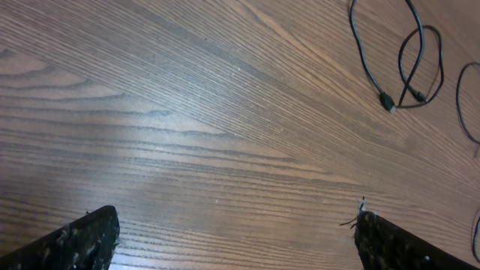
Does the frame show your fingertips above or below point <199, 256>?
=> above
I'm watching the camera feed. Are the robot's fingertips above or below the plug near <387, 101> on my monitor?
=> below
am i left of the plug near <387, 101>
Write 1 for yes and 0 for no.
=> 1
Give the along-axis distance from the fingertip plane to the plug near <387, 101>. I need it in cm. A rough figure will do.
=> 33
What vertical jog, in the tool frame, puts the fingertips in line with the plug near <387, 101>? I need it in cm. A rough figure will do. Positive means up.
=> -6
